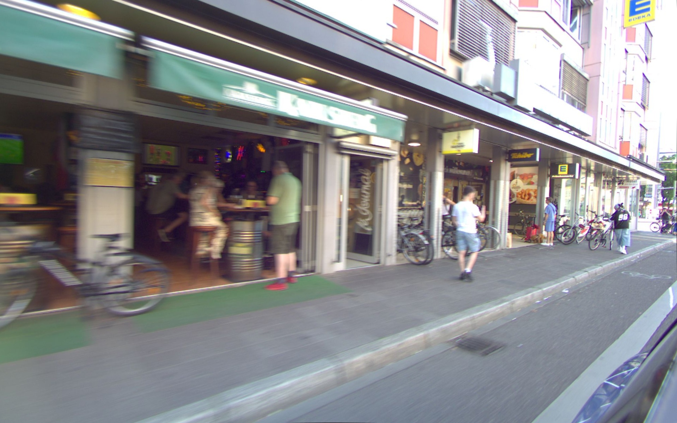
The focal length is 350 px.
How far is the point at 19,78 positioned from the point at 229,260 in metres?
3.21

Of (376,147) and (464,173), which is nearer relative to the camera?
(376,147)

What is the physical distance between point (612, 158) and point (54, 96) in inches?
710

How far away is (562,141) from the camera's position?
35.3ft

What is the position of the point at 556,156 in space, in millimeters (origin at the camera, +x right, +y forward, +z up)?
(8140, 12787, 1795)

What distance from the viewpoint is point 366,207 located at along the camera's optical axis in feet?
24.6

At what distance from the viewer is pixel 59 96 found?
12.3ft

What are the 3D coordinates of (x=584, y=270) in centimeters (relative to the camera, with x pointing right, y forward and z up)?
(555, 776, -134)

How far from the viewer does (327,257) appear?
615 centimetres

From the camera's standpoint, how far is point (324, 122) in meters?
3.78

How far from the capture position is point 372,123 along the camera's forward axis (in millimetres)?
4323

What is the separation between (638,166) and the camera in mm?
16796

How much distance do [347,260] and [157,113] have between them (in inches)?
179

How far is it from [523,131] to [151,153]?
439 inches

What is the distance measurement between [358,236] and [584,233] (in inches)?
415

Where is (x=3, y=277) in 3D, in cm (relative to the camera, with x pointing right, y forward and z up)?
(-290, 307, -60)

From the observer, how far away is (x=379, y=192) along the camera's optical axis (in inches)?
283

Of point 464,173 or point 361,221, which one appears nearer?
point 361,221

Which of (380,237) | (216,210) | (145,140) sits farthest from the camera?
(145,140)

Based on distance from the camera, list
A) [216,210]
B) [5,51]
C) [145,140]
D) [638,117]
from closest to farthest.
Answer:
[5,51] < [216,210] < [145,140] < [638,117]

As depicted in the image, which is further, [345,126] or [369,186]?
[369,186]

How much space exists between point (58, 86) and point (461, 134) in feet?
23.3

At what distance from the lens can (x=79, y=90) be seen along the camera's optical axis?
3881 millimetres
